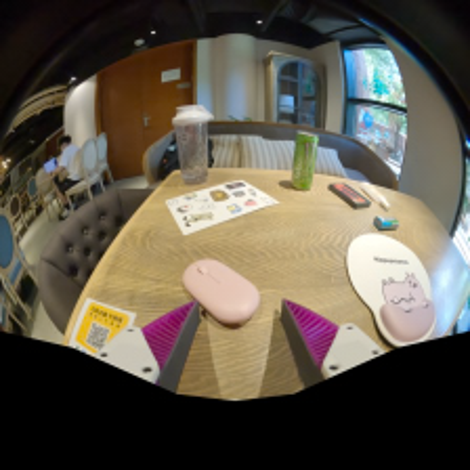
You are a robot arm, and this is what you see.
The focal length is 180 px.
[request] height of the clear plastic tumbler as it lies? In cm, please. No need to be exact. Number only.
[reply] 21
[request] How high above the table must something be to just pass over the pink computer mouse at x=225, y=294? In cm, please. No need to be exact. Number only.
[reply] 2
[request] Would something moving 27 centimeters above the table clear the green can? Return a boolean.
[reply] true
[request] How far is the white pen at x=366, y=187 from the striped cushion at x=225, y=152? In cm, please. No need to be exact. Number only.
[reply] 102
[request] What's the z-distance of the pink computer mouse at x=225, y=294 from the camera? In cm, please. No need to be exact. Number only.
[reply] 19
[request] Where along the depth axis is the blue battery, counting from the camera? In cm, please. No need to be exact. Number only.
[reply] 31
